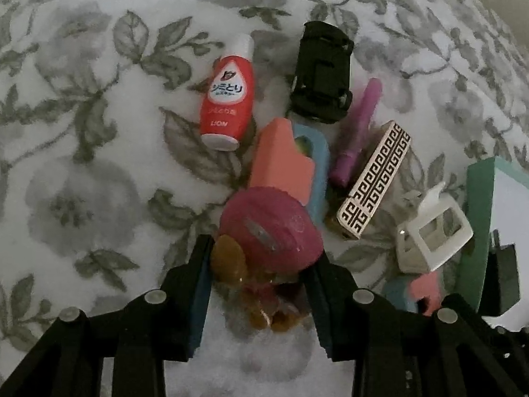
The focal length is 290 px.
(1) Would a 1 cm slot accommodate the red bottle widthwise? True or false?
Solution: false
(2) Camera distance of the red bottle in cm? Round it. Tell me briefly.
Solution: Looks like 15 cm.
